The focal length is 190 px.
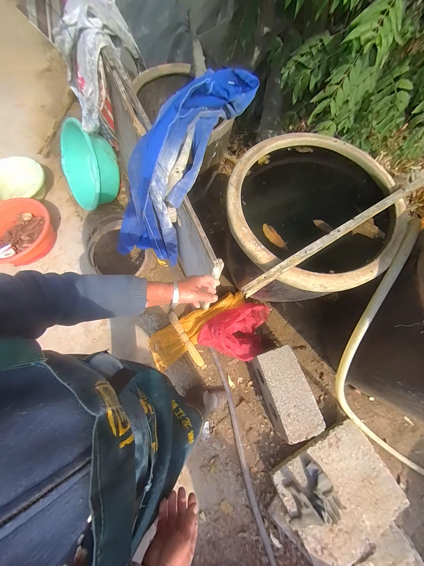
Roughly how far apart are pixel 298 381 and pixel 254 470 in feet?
1.749

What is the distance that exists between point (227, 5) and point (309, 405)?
6.995 ft

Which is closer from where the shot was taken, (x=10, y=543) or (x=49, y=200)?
(x=10, y=543)

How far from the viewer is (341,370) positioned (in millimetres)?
713

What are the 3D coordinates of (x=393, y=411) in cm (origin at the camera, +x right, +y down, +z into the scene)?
(103.0, 72.9, 109.6)

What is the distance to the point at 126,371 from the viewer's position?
0.397m

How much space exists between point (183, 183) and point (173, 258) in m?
0.528

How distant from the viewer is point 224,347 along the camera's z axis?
1.019 metres

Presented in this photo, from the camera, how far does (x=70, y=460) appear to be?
163mm

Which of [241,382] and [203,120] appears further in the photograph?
[241,382]

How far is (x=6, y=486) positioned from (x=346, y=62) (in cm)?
146.5

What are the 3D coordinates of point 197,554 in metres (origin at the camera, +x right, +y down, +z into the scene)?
(-0.066, 1.259, 0.899)

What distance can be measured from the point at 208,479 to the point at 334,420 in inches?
29.58

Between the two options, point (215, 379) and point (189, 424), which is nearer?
point (189, 424)

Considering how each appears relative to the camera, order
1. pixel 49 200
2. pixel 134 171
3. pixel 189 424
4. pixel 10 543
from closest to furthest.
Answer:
pixel 10 543
pixel 189 424
pixel 134 171
pixel 49 200

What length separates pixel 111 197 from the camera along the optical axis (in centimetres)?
147.6

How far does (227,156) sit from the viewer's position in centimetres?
174.1

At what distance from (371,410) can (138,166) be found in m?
1.708

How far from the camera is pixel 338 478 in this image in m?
0.922

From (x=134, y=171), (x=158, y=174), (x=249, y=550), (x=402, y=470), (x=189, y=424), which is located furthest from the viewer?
(x=402, y=470)

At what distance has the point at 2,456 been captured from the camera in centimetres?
13.1

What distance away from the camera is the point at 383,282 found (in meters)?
0.600

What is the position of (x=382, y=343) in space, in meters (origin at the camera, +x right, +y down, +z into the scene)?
(0.621, 0.219, 0.705)
